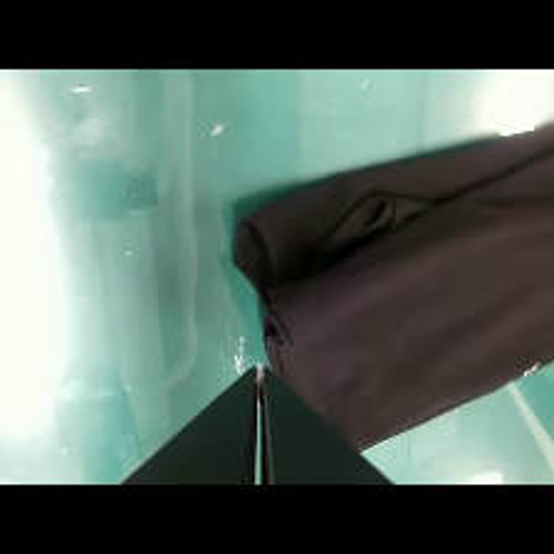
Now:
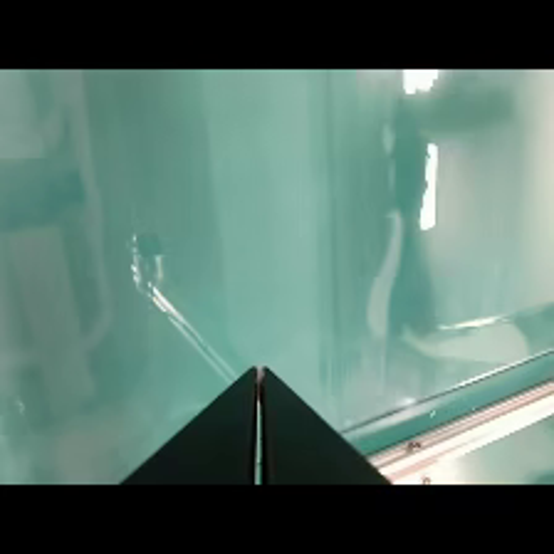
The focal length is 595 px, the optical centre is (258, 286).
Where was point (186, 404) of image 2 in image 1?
out of view
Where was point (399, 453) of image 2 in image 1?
out of view
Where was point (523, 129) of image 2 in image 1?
out of view
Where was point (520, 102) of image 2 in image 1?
out of view
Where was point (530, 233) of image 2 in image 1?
out of view
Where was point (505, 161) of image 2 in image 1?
out of view
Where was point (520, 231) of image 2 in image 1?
out of view
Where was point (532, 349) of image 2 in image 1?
out of view
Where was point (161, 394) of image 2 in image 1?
out of view
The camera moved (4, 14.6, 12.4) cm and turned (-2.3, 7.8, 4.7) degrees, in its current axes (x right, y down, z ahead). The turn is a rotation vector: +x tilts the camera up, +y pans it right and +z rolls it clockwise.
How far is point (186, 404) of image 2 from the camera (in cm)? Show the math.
Same point in image 1: out of view, so can't triangulate
Estimated depth ≈ 37.4 cm
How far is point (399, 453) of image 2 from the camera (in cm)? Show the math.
Same point in image 1: out of view, so can't triangulate
Estimated depth ≈ 47.2 cm
